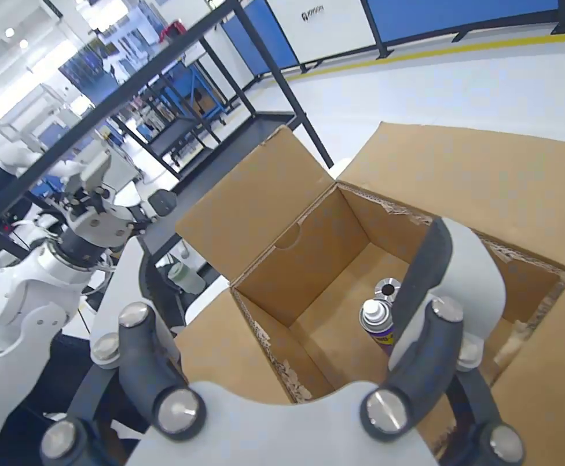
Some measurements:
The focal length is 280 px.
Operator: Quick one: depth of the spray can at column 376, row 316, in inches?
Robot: 12.8 inches
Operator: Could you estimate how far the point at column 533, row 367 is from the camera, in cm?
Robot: 18.4 centimetres
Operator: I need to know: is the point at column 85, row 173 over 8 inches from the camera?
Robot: Yes
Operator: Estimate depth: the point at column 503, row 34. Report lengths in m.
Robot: 1.697 metres
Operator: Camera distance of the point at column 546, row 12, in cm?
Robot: 138.8 centimetres
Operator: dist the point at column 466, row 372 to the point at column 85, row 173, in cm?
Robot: 41.4 centimetres
